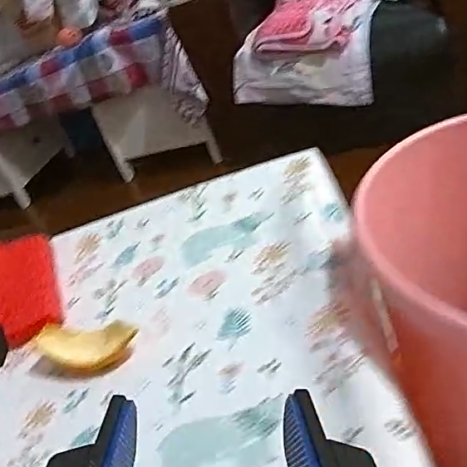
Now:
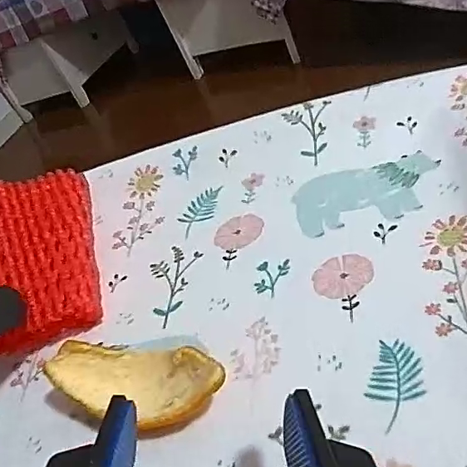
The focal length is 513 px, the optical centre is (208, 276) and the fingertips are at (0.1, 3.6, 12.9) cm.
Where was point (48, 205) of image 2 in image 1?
[26, 258]
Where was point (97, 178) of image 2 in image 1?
[58, 242]
